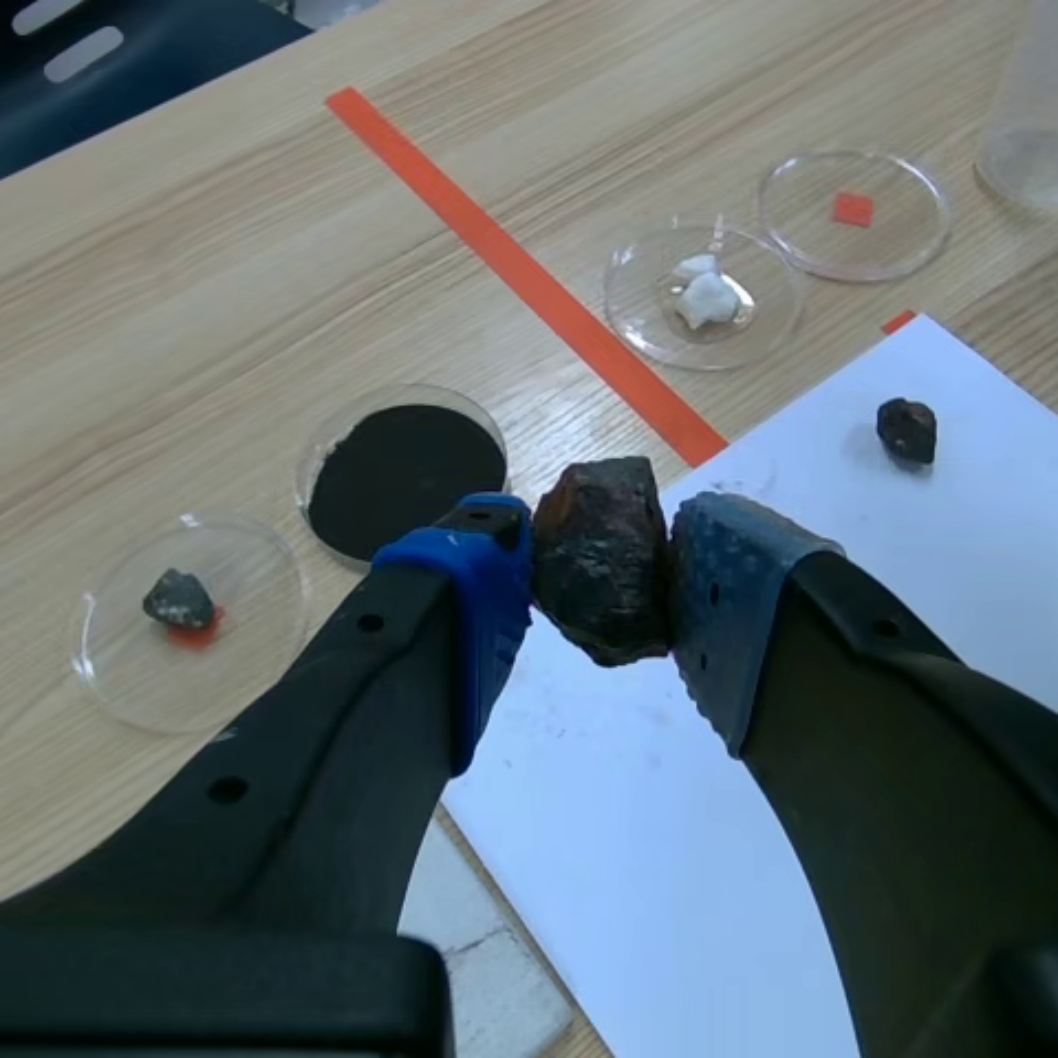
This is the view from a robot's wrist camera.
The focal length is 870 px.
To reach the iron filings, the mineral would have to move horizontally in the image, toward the left.
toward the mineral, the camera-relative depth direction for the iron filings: closer
